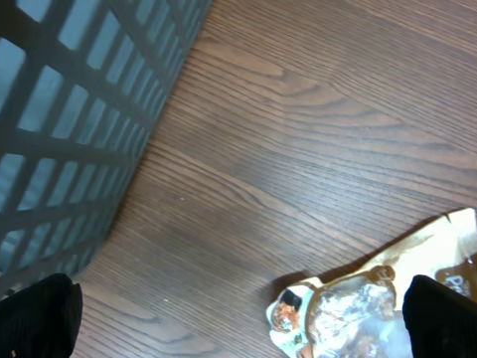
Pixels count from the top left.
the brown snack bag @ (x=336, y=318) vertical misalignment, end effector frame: 17.8 cm down
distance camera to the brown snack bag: 30.3 cm
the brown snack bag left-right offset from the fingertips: 9.9 cm right
